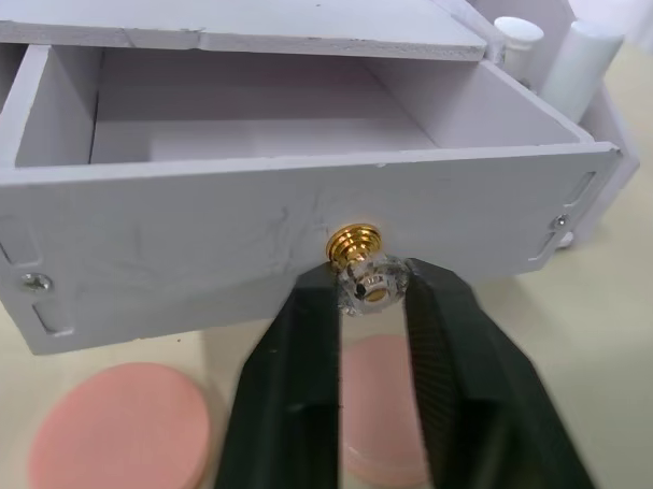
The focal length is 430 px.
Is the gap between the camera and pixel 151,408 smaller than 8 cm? No
